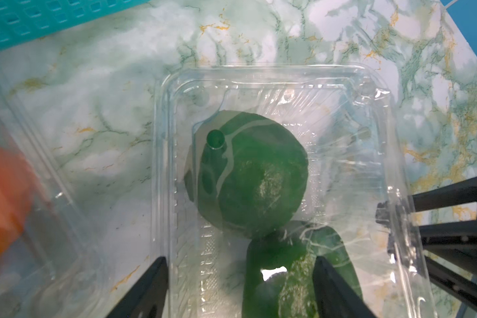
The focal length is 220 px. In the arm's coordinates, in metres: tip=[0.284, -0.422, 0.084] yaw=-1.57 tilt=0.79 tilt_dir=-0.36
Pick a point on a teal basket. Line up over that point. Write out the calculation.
Teal basket: at (9, 0)
Where the gripper would land: (203, 243)
Error right in the image: about -0.110 m
Error up in the image: about 0.115 m
Image right, in the arm's axes = (cos(yaw), sin(yaw)) = (cos(-1.57), sin(-1.57)) = (0.001, -1.000)
Image up, in the arm's axes = (-sin(yaw), cos(yaw)) = (1.000, 0.001)
Move = error right * image right + error up * image up = -0.110 * (0.001, -1.000) + 0.115 * (1.000, 0.001) = (0.115, 0.110) m
Target = tip + move = (0.284, -0.422) + (0.115, 0.110) = (0.399, -0.312) m
Length of the move = sqrt(0.115^2 + 0.110^2) = 0.159 m
Already lined up (within 0.02 m)? 0.159 >= 0.02, so no
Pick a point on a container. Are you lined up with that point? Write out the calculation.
Container: at (7, 267)
Where the gripper would land: (203, 243)
Error right in the image: about -0.110 m
Error up in the image: about -0.007 m
Image right, in the arm's axes = (cos(yaw), sin(yaw)) = (cos(-1.57), sin(-1.57)) = (0.001, -1.000)
Image up, in the arm's axes = (-sin(yaw), cos(yaw)) = (1.000, 0.001)
Move = error right * image right + error up * image up = -0.110 * (0.001, -1.000) + (-0.007) * (1.000, 0.001) = (-0.007, 0.110) m
Target = tip + move = (0.284, -0.422) + (-0.007, 0.110) = (0.277, -0.312) m
Length of the move = sqrt((-0.007)^2 + 0.110^2) = 0.110 m
Lined up (within 0.02 m)? 0.110 >= 0.02, so no
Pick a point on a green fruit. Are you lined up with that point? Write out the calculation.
Green fruit: at (251, 158)
Where the gripper would land: (203, 243)
Error right in the image: about 0.014 m
Error up in the image: about 0.048 m
Image right, in the arm's axes = (cos(yaw), sin(yaw)) = (cos(-1.57), sin(-1.57)) = (0.001, -1.000)
Image up, in the arm's axes = (-sin(yaw), cos(yaw)) = (1.000, 0.001)
Move = error right * image right + error up * image up = 0.014 * (0.001, -1.000) + 0.048 * (1.000, 0.001) = (0.048, -0.014) m
Target = tip + move = (0.284, -0.422) + (0.048, -0.014) = (0.332, -0.436) m
Length of the move = sqrt(0.048^2 + (-0.014)^2) = 0.050 m
Lined up (within 0.02 m)? 0.050 >= 0.02, so no
